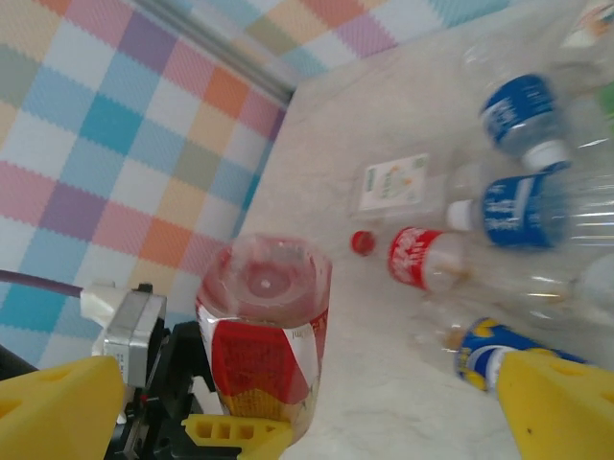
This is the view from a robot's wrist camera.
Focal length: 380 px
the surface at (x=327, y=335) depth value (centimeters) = 50
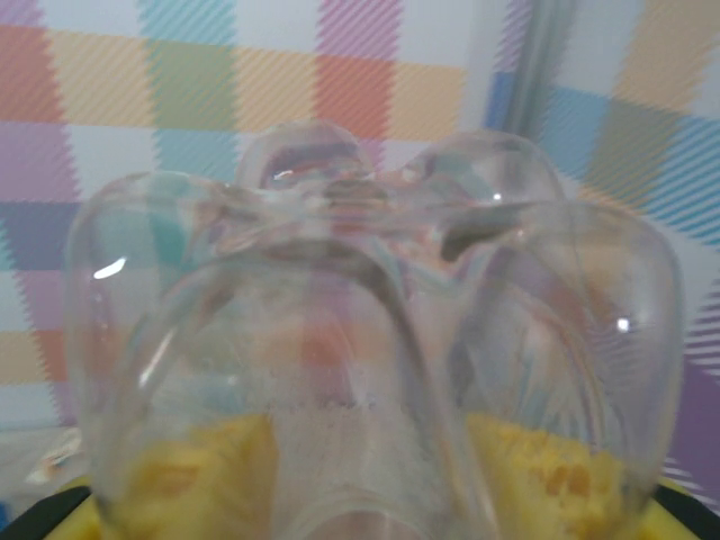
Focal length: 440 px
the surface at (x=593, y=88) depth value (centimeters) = 45
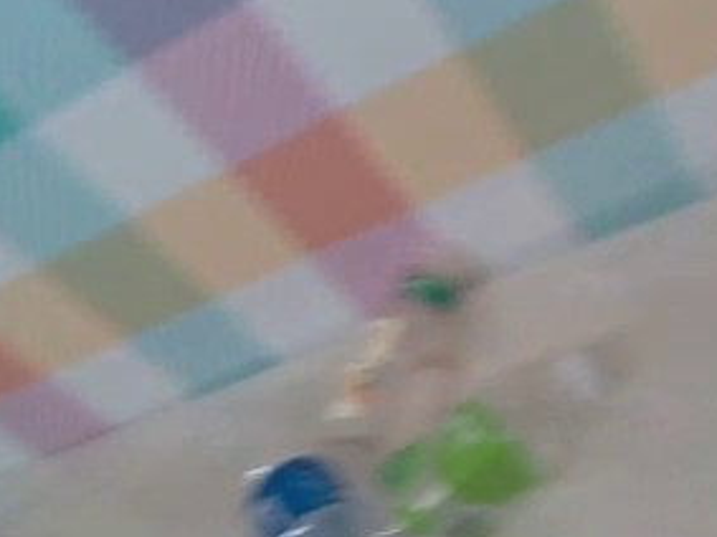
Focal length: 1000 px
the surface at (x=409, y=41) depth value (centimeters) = 60
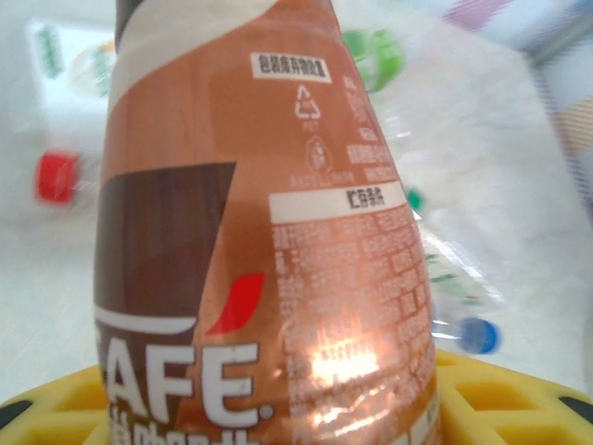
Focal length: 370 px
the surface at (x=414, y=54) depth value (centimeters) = 49
